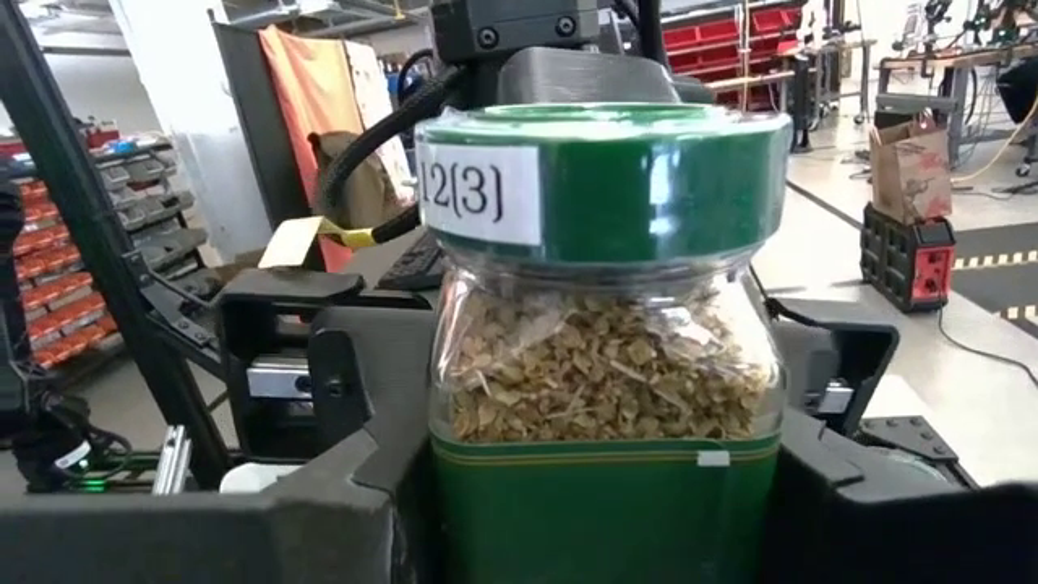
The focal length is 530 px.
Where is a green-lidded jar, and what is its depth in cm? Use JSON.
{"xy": [604, 205], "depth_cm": 5.7}
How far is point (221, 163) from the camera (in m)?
3.42
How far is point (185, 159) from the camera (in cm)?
347.2
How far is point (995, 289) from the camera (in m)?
2.20
